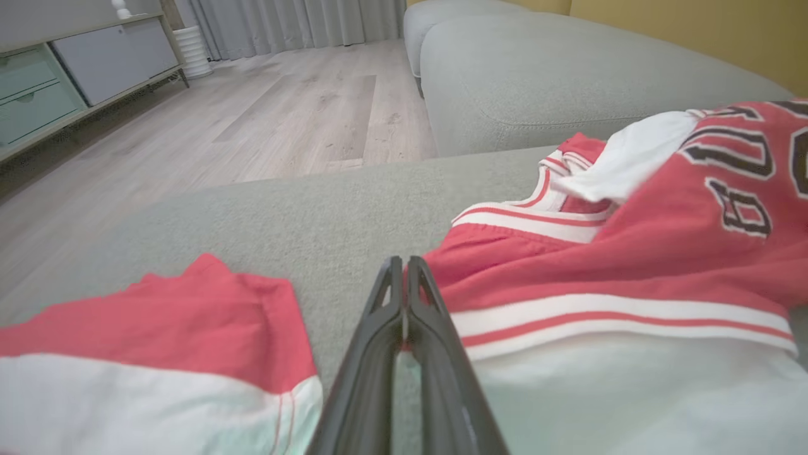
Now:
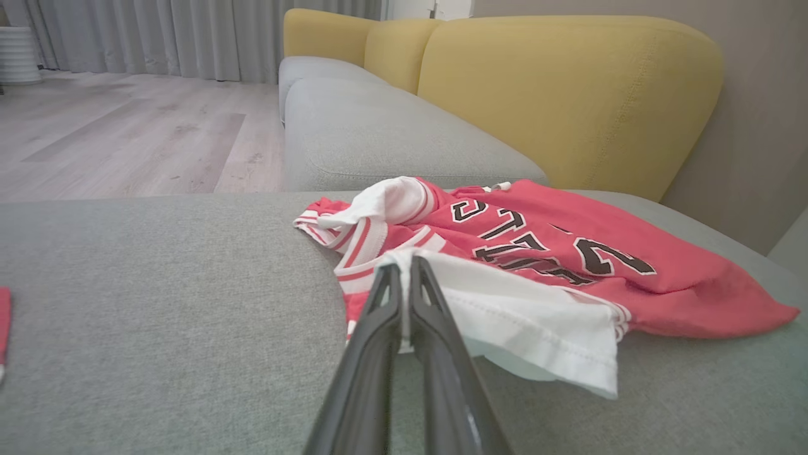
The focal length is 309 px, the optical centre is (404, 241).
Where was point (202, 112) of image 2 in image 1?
[338, 79]
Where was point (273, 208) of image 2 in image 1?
[497, 173]
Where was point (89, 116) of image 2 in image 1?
[252, 97]
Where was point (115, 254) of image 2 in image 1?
[369, 236]
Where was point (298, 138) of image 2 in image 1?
[458, 89]
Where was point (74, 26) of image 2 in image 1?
[227, 17]
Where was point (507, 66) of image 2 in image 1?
out of view
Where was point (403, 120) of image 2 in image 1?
[581, 48]
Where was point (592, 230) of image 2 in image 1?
out of view
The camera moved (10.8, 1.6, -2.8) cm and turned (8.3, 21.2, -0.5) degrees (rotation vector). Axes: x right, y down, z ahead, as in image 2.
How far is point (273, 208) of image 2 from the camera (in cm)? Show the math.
Same point in image 1: (497, 173)
Lens distortion: small
With the camera's turn undone = (497, 173) rotated by (-8.3, -21.2, 0.5) degrees = (379, 221)
Disparity in x = 379 - 273 = 106 px
Pixels from centre = 379 - 404 = -25 px
Depth = (focal length * move right - pixels from centre * move ahead) / disparity = (309 * 10.8 - (-25) * (-2.8)) / 106 = (3337.2 - 70) / 106 = 3267.2 / 106 = 30.8 cm
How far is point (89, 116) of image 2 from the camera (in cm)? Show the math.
Same point in image 1: (252, 97)
Lens distortion: too large to triangulate
Depth by eye ~ 154.1 cm
